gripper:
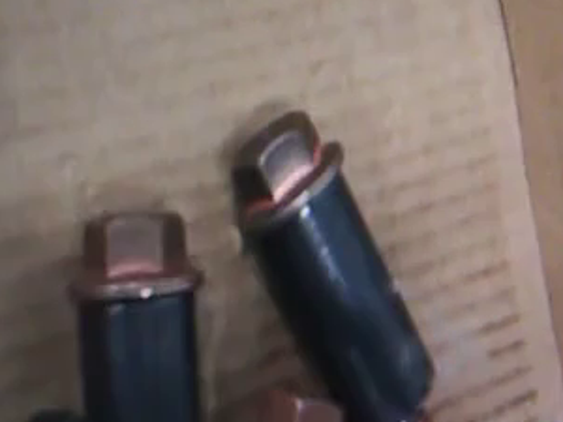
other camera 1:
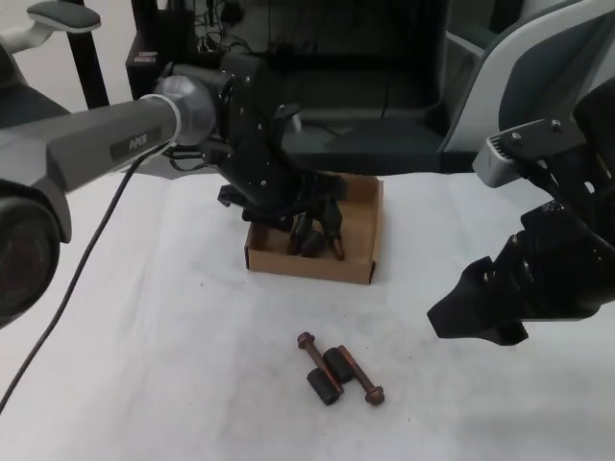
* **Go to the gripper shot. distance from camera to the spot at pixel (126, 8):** 133 mm
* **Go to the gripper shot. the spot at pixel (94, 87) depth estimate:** 131 mm
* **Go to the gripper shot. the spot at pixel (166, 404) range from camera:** 118 mm
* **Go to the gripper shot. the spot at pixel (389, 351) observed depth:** 133 mm
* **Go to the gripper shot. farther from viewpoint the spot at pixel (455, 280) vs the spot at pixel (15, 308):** the spot at pixel (455, 280)
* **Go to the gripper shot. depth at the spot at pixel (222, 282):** 138 mm
